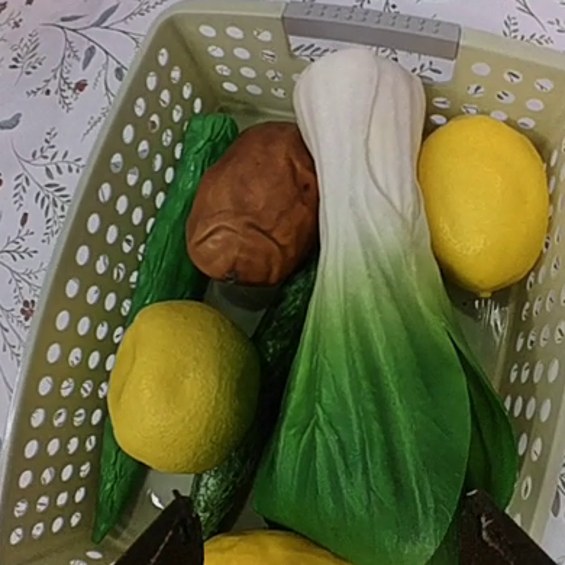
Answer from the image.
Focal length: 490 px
Input: Would the gripper's fingertips be short of the dark green cucumber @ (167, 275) after a 30 centimetres push forward?
A. Yes B. No
Output: B
Input: is the lemon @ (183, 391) close enough for the fingertips if they can only reach 7 centimetres?
A. Yes B. No
Output: B
Input: Looking at this image, would you say the dark green cucumber sits to the right of the gripper?
A. No B. Yes
Output: A
Input: Hey, in this wrist-cam shot, is the dark green cucumber down or up from the lemon?
A. up B. down
Output: A
